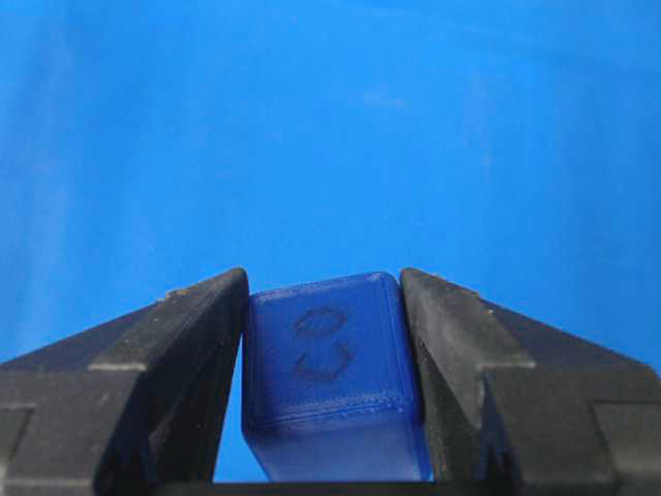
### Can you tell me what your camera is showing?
Two dark gripper fingers are on either side of a dark blue block with faint curved markings, in front of a plain bright blue surface.

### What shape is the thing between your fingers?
It is roughly a cube or box with slightly rounded edges.

### What's the camera depth reading for the spot at pixel (638, 173)?
Approximately 41.1 cm

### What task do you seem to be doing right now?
Gripping a small object

